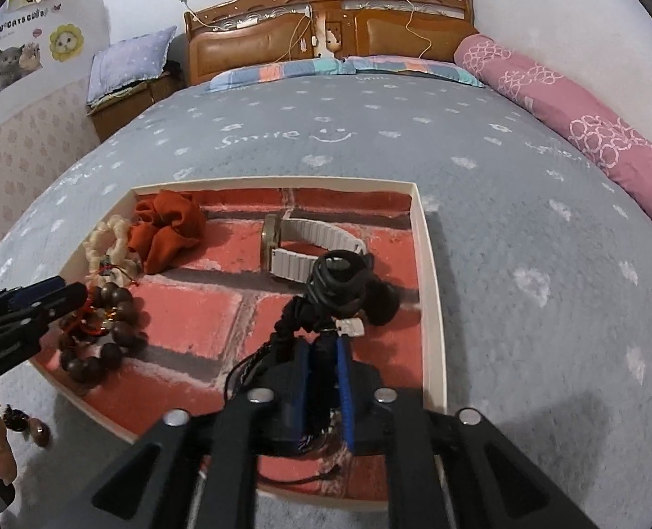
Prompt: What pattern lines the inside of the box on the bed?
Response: Red bricks with dark mortar lines

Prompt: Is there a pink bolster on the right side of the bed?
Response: Yes, a pink bolster lies along the right side.

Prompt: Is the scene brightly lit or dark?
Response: Brightly lit

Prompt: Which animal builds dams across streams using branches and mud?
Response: The beaver

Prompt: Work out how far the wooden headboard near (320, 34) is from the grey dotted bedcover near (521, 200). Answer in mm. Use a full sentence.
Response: Measured in 3D, the distance from the wooden headboard near (320, 34) to the grey dotted bedcover near (521, 200) is 1514 mm.

